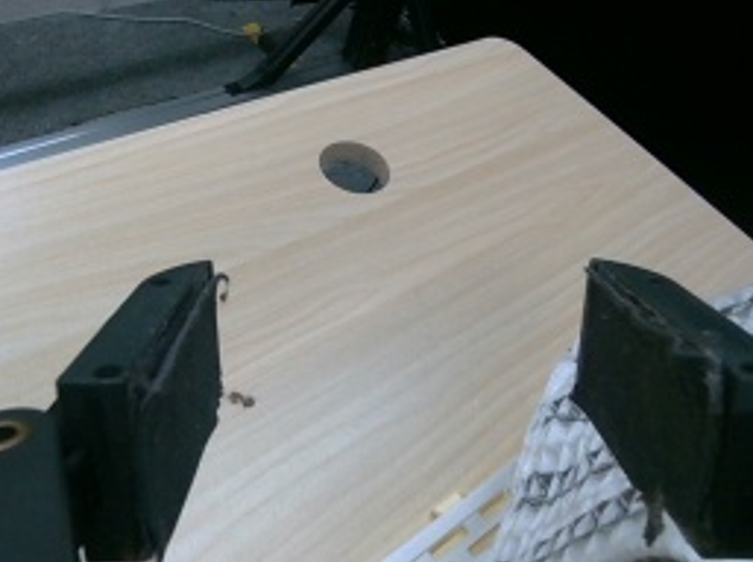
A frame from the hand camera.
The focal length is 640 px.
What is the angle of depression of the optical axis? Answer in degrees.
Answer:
50°
